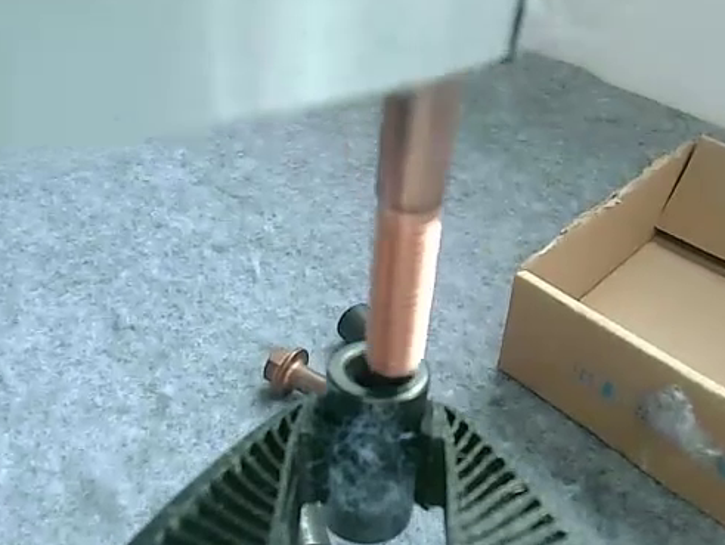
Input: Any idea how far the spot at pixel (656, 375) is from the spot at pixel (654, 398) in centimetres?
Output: Approx. 0.7 cm
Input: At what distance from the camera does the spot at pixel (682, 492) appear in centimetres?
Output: Approx. 22.1 cm
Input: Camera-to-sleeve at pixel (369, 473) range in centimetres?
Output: Approx. 11.0 cm
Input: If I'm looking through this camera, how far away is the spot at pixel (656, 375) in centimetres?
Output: Approx. 20.7 cm
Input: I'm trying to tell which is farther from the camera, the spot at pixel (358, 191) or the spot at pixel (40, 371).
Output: The spot at pixel (358, 191)
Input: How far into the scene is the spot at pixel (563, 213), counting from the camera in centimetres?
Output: Approx. 35.9 cm
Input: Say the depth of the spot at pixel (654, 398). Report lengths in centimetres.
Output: Approx. 20.5 cm
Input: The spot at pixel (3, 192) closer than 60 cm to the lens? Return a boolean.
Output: True
